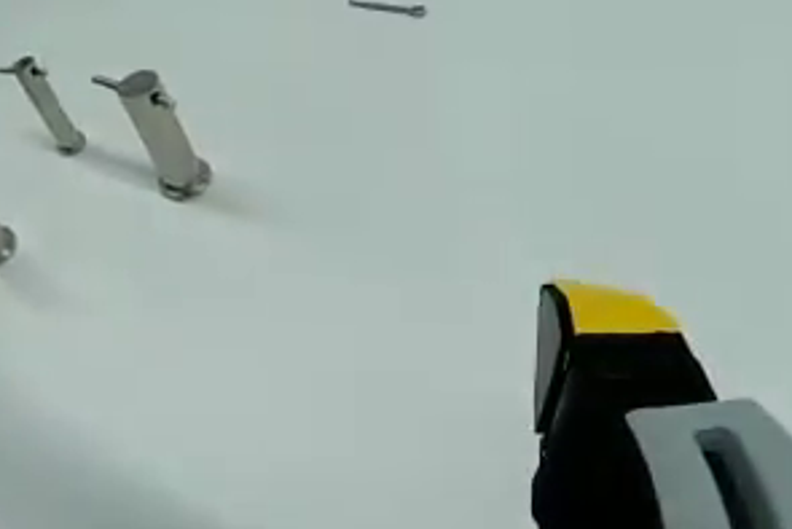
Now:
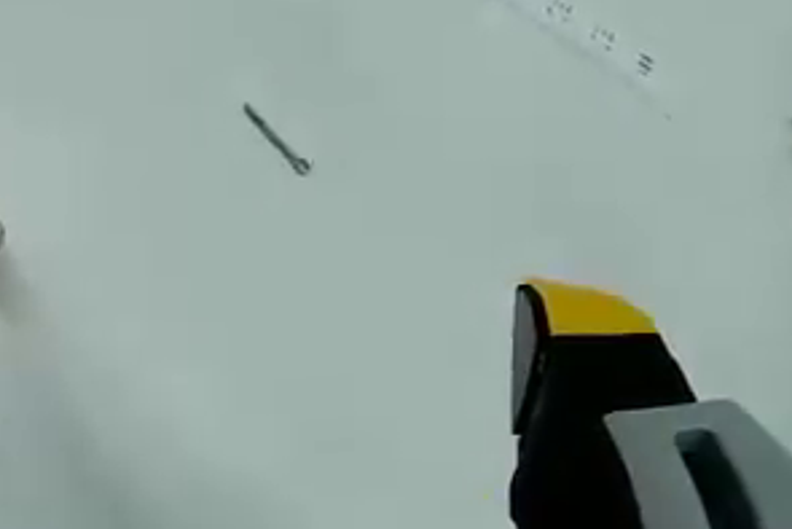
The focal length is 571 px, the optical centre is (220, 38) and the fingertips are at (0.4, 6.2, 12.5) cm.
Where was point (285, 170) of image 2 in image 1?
[406, 20]
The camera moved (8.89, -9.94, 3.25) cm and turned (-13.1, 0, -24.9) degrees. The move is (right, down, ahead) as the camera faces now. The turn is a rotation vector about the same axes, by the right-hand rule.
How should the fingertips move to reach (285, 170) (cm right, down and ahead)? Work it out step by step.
Match in image 1: (406, 20)
Lens distortion: small
Corrected for the turn = (406, 20) rotated by (13.1, 0, 24.9) degrees = (428, -27)
Disparity in y = -27 - 170 = -197 px
Pixels from centre = -27 - 38 = -65 px
Depth = (focal length * move down - pixels from centre * move ahead) / disparity = (571 * (-9.94) - (-65) * 3.25) / (-197) = (-5675.74 - (-211.25)) / (-197) = -5464.49 / (-197) = 27.7 cm
Right of the camera: about 3.3 cm
Down from the camera: about 6.6 cm
Offset = (right, down, depth) - fingertips = (3.3, 6.6, 27.7) - (0.4, 6.2, 12.5) = (2.9, 0.4, 15.2) cm
Is that point where the fingertips would close? no
